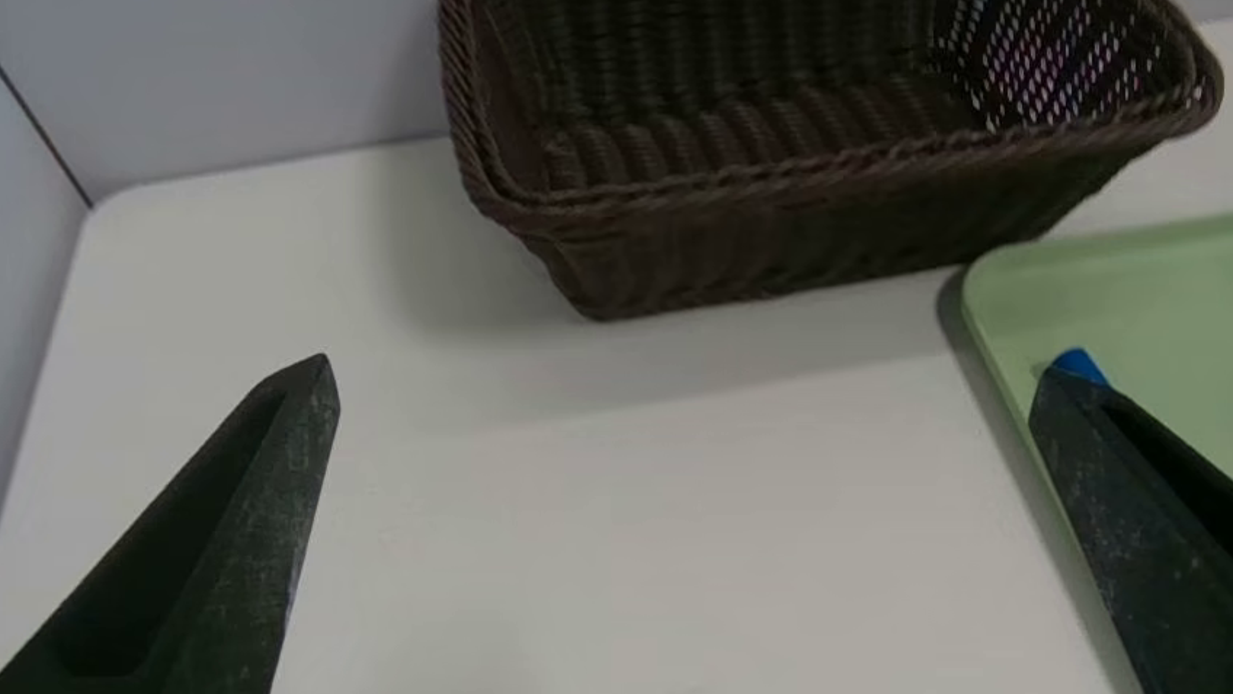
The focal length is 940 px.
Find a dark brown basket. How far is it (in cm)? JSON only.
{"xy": [794, 92], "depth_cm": 50.4}
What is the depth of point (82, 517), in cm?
39.8
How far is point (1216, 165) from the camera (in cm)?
46.7
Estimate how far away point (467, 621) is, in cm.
35.4
